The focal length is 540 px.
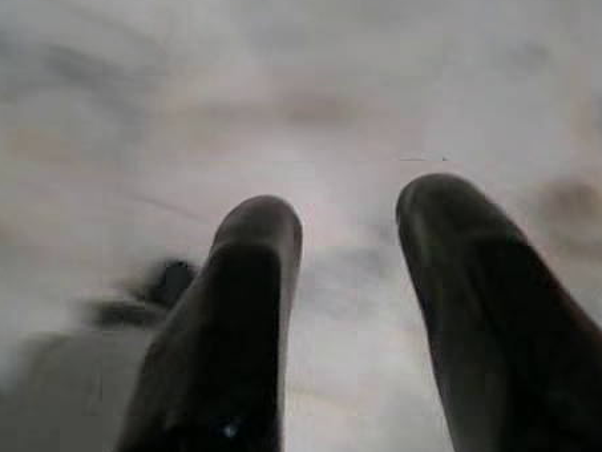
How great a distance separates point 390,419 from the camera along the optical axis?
0.657m

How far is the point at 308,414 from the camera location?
0.642 m

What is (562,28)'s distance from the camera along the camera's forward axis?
0.825 m

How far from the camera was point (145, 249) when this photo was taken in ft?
2.003

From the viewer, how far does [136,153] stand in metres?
0.607

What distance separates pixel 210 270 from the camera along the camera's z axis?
7.4 centimetres

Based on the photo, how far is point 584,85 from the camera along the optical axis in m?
0.827

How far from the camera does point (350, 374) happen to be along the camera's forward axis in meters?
0.646

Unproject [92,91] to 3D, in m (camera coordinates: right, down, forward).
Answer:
(-0.241, -0.156, 0.604)

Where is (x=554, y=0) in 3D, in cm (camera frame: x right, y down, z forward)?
(38.3, -34.1, 82.4)

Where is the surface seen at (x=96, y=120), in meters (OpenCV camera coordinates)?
(-0.236, -0.122, 0.605)

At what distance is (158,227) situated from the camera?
611mm

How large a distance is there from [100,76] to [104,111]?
0.040 m
